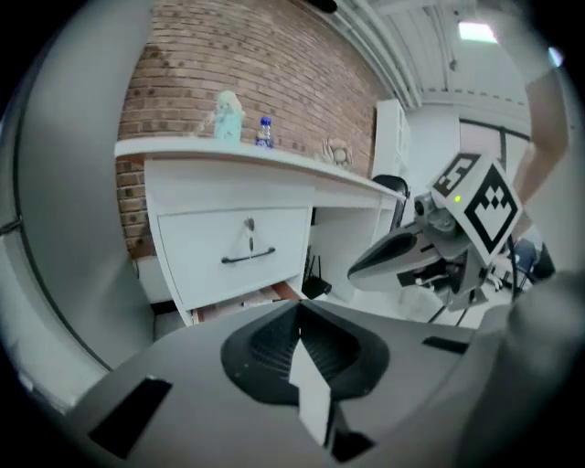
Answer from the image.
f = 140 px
Question: Of pixel (388, 250) and the bottle seen at (264, 132), which sits deeper in the scene?
Answer: Of pixel (388, 250) and the bottle seen at (264, 132), the one sitting further away is the bottle seen at (264, 132).

Question: is pixel (383, 218) nearer to camera compared to the figurine seen at (227, 117)
True or false?
Answer: False

Question: How far apart are the bottle seen at (264, 132) and the figurine seen at (227, 117) in real space, point to point?
Answer: distance from the bottle seen at (264, 132) to the figurine seen at (227, 117) is roughly 175mm

Question: How much distance separates the camera from pixel (414, 281)?
Answer: The camera is separated from pixel (414, 281) by 105mm.

Question: Report the depth value at pixel (387, 277).
Answer: From where the picture was taken, pixel (387, 277) is about 125mm away.

Question: Which is farther from the spot the photo was taken from, pixel (324, 240) or pixel (252, 260)?
Answer: In terms of distance to the camera, between pixel (324, 240) and pixel (252, 260) the larger belongs to pixel (324, 240).

Question: Distance from pixel (414, 281) to pixel (387, 277)?
Answer: The estimated distance from pixel (414, 281) to pixel (387, 277) is 28mm.

